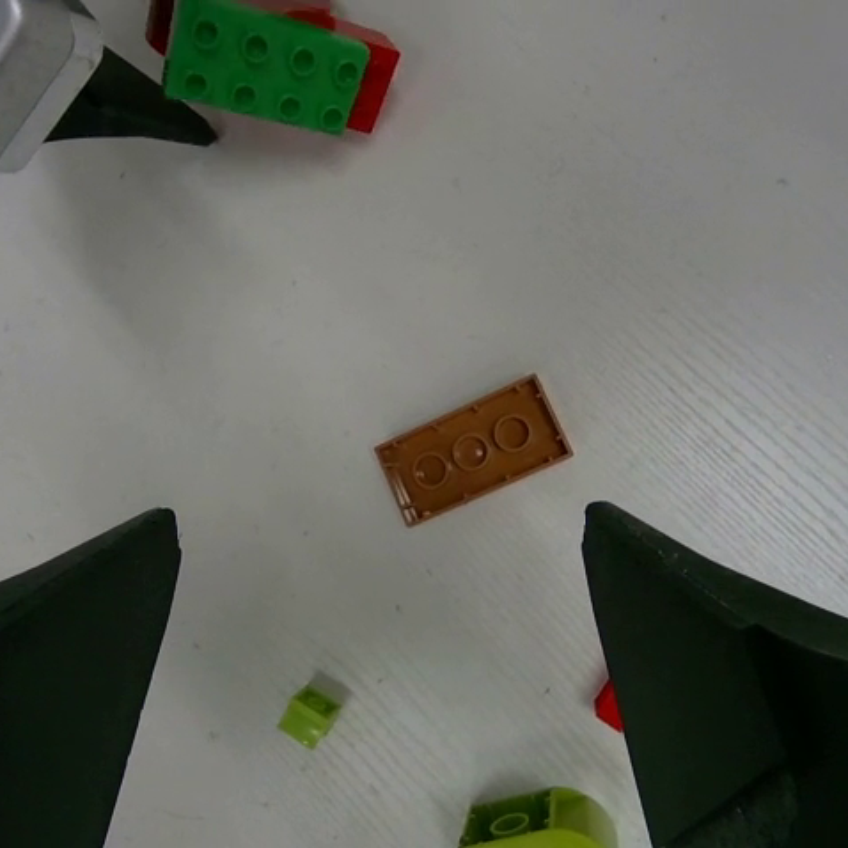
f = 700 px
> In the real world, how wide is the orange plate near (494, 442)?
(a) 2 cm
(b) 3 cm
b
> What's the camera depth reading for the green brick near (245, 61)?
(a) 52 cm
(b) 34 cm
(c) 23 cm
c
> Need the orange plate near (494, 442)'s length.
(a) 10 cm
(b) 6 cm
b
